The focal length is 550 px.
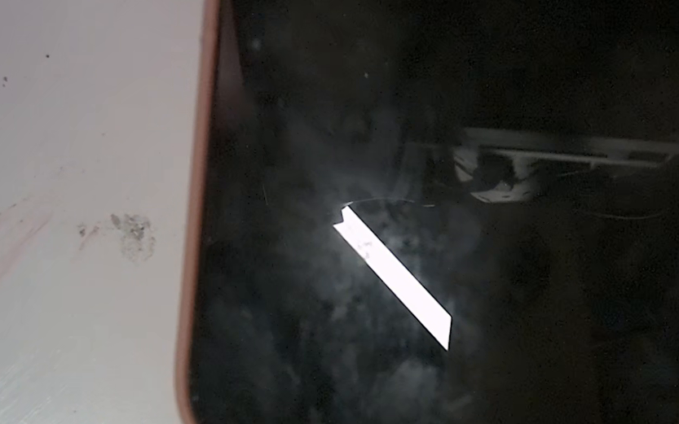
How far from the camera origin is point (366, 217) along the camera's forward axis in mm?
80

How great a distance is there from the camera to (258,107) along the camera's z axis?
88 mm

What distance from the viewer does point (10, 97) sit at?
0.676 feet

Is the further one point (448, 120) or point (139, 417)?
point (139, 417)

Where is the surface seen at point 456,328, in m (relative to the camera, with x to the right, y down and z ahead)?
(0.016, 0.015, 0.074)

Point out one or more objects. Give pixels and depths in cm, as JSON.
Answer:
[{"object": "phone", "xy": [472, 156], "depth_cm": 7.8}]

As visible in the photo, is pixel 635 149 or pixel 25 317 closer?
pixel 635 149

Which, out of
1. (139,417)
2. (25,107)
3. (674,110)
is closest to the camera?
(674,110)

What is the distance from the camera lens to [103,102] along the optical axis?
8.14 inches

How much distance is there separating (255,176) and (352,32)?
0.024 metres

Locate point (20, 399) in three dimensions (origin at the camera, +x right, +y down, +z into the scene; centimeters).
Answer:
(-9.7, 5.5, 17.5)

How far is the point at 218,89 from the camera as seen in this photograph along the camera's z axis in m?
0.090

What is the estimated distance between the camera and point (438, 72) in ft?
0.263

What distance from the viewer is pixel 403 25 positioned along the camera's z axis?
8.2 cm

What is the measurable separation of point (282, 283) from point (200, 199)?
1.8 centimetres

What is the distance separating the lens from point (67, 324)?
18.2cm

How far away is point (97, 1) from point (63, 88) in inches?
1.32

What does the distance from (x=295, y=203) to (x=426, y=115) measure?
0.023 m
